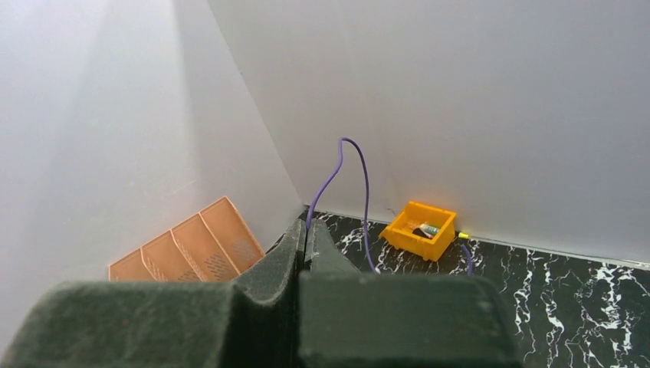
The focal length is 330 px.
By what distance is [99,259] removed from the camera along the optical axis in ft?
2.52

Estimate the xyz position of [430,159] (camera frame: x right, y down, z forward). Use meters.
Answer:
(0.258, -0.070, 0.817)

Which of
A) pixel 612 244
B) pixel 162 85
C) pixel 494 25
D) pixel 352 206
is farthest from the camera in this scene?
pixel 352 206

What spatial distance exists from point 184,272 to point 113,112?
43.1 centimetres

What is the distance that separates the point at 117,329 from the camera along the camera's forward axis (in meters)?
0.03

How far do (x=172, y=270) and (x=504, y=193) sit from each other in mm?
838

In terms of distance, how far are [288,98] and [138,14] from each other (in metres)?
0.41

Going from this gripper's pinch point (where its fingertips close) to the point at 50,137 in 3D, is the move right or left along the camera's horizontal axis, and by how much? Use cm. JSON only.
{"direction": "left", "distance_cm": 55.6}

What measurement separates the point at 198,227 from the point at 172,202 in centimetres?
10.2

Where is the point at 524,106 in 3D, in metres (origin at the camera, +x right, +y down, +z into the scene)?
(0.378, -0.153, 0.625)

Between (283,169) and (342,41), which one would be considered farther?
(283,169)

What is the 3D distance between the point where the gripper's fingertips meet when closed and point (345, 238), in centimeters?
87.9

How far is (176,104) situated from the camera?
85.6cm

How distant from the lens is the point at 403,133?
32.19 inches

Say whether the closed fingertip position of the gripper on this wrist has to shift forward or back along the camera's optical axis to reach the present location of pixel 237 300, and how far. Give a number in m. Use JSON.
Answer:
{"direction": "back", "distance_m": 0.107}

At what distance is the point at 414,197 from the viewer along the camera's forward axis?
924mm

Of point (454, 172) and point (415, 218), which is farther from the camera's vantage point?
point (415, 218)

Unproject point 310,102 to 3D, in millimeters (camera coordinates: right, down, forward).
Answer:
(-43, -236, 921)

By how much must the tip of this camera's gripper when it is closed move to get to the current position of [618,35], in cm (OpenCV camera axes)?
(44.9, -24.6, 34.6)

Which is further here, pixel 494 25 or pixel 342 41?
pixel 342 41

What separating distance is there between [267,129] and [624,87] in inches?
34.40

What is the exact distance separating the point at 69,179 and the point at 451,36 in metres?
0.84

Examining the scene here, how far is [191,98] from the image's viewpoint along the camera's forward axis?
0.88m

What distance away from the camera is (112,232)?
30.76 inches

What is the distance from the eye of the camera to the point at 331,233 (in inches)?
41.47

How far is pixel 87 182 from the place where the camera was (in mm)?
732

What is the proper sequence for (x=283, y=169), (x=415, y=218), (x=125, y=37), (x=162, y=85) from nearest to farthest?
(x=125, y=37) → (x=162, y=85) → (x=415, y=218) → (x=283, y=169)
